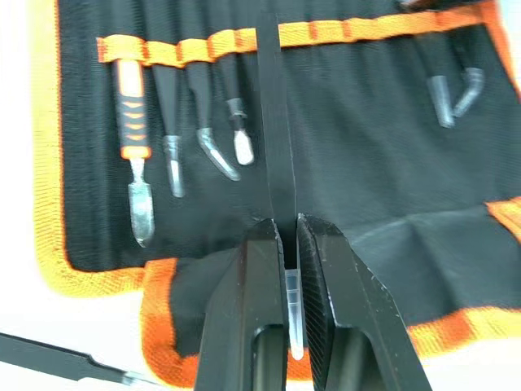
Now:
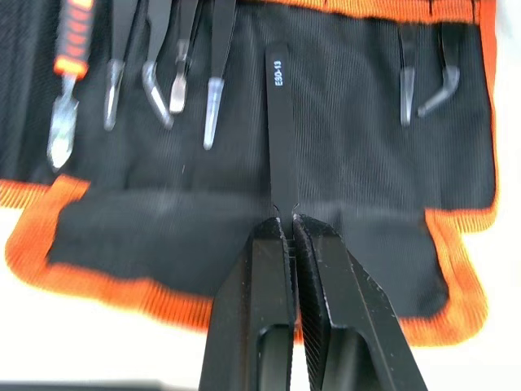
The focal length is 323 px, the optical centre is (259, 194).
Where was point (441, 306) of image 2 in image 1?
hidden
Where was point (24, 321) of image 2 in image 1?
out of view
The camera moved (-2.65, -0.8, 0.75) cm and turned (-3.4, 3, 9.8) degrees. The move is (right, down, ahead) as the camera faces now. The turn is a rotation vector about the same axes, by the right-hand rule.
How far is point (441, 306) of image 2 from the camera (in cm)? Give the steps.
In image 1: hidden, so can't triangulate
Depth by eye ~ 12.6 cm
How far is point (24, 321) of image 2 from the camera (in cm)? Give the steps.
In image 1: out of view, so can't triangulate
Depth by eye ~ 12.0 cm
